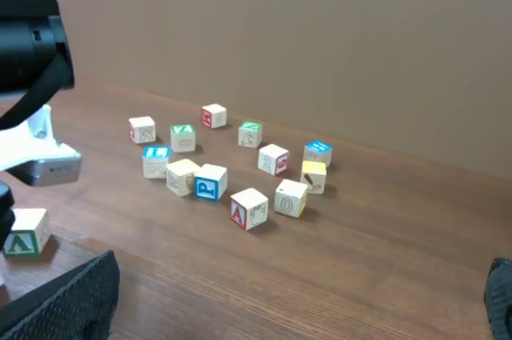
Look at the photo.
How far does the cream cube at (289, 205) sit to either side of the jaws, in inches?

Looks like 0.7 in left.

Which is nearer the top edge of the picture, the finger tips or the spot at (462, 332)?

The finger tips are closer to the top edge than the spot at (462, 332).

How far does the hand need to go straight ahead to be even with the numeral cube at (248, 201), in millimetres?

Close to 264 mm.

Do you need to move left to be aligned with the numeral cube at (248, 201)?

yes

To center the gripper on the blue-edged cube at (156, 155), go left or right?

Left, as far as I can tell.

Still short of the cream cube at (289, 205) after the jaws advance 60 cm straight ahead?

no

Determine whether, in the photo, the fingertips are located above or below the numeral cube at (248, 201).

The fingertips appear below the numeral cube at (248, 201) in the photo.

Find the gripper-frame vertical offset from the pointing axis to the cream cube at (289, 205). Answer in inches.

Move 7.0 in down.

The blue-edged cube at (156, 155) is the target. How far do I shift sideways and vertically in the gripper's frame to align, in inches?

Go 7.2 in left and 5.7 in down.

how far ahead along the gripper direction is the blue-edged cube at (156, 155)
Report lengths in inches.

Approx. 13.5 in.

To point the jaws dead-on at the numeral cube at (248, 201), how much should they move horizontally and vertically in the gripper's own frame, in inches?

Move 2.3 in left and 6.2 in down.

